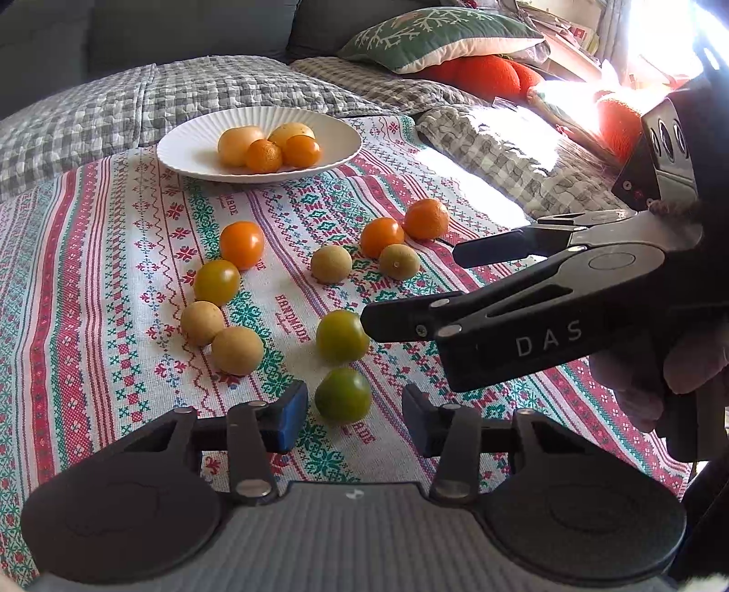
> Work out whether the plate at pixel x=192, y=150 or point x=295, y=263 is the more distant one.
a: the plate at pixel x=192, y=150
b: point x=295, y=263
a
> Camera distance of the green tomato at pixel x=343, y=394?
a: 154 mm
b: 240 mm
a
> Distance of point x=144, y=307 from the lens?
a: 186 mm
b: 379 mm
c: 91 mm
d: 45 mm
a
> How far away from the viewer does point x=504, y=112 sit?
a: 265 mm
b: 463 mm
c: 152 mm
b
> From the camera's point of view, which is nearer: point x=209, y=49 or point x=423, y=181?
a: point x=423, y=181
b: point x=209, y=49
a
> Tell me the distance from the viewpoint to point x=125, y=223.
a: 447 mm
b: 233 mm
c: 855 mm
b
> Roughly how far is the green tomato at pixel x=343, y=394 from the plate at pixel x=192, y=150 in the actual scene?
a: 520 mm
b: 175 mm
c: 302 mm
c
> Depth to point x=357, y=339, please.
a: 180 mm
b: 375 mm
a
